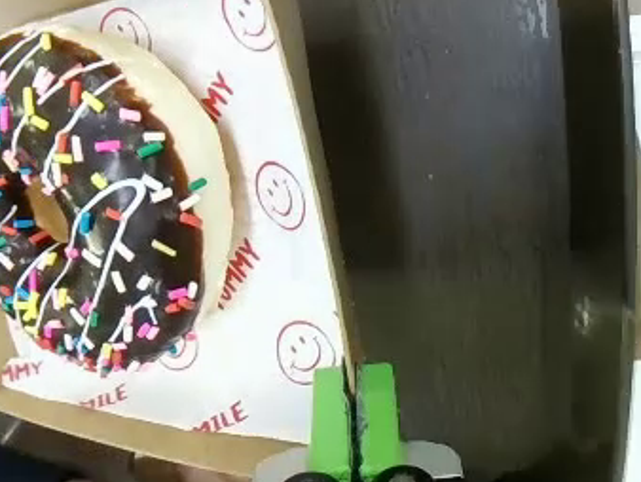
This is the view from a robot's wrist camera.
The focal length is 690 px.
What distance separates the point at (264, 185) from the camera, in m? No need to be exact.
The depth is 0.17 meters.
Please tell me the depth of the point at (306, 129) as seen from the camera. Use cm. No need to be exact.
About 15 centimeters from the camera.
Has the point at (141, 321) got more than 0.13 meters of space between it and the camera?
Yep
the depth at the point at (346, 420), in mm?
Estimated at 133 millimeters.
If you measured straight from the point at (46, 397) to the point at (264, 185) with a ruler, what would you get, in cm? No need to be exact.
About 12 centimeters, straight-line.
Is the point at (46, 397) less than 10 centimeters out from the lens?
Nope
